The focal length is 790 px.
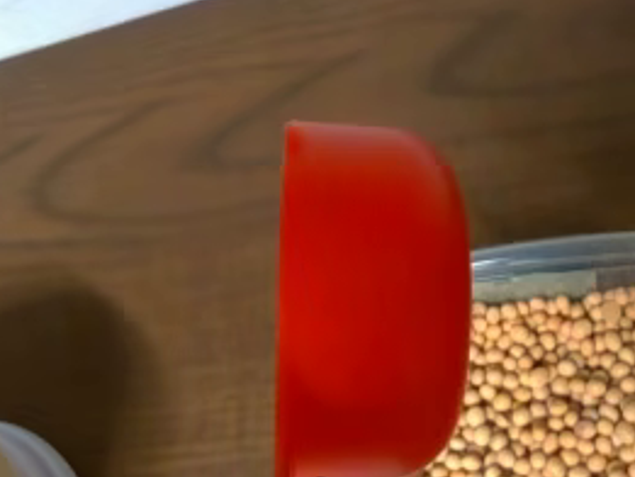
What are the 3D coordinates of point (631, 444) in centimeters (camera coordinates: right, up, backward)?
(10.6, -7.0, -27.0)

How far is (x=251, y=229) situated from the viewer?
1.333 feet

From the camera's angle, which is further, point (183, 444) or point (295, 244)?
point (183, 444)

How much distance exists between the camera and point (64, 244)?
0.439m

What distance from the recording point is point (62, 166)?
459 mm

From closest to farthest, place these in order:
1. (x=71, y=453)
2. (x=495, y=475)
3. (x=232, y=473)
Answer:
(x=495, y=475) < (x=232, y=473) < (x=71, y=453)

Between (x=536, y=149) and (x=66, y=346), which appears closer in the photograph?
(x=536, y=149)

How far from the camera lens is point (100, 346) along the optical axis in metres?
0.408

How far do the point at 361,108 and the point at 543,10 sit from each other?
0.100 m

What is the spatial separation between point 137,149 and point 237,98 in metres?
0.064

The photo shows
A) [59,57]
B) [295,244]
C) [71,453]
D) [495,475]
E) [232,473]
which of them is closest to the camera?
[295,244]

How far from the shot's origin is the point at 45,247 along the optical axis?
0.442 metres

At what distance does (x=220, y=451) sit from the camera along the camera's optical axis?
0.368 metres

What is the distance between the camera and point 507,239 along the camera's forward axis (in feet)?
1.198

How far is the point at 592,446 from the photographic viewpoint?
27.5cm

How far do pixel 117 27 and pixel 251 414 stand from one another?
25.7 cm

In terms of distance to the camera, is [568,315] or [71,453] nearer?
[568,315]

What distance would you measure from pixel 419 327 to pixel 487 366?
21.0 cm

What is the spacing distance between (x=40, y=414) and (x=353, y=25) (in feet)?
0.874

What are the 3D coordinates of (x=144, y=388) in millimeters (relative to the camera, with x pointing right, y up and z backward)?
(-88, -76, -392)

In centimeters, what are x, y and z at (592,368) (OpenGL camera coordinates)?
(9.9, -4.7, -28.9)

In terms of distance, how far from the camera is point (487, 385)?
295 mm

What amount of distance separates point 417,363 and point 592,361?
0.214m
